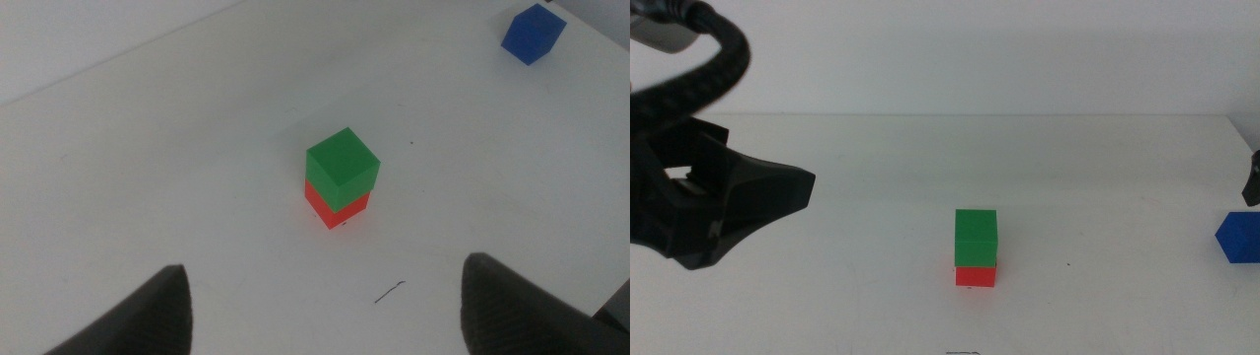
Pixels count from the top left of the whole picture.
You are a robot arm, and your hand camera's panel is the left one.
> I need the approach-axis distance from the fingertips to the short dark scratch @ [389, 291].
26.9 centimeters.
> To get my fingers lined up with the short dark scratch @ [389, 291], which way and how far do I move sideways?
Right: 7.0 centimeters.
